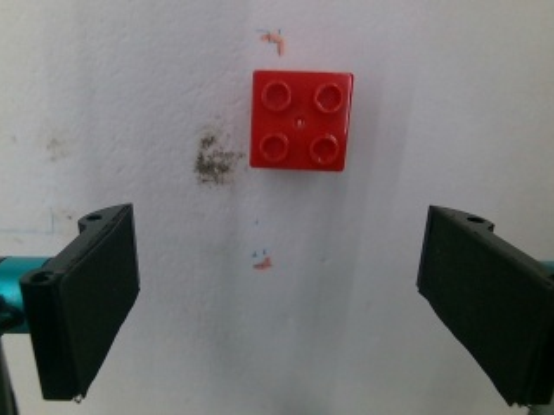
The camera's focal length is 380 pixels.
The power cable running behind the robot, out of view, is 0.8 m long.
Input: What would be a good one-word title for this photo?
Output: Brick
Input: I want to know how far the red brick located at (302, 120) is from the camera.
Output: 119 millimetres.
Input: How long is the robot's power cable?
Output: The power cable is 0.8 m long.
Input: From point (220, 189), how far is point (397, 153)?
Output: 77 millimetres.
Input: Tell me how far it is between the red brick located at (302, 120) and point (225, 192).
Output: 60 millimetres.
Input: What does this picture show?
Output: A red plastic toy brick with four studs sits on a scuffed white surface, with two black gripper jaws at the sides of the view.
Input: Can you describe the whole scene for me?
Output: The camera looks at a pale, lightly textured surface marked with a dark smudge and a few small orange and blue marks. A red studded toy brick rests near the top of the view. Black gripper jaws reach in from the left and right, with a bit of teal showing behind them.
Input: Point (220, 189) and point (281, 379): which one is nearer to the camera?
Output: Point (220, 189).
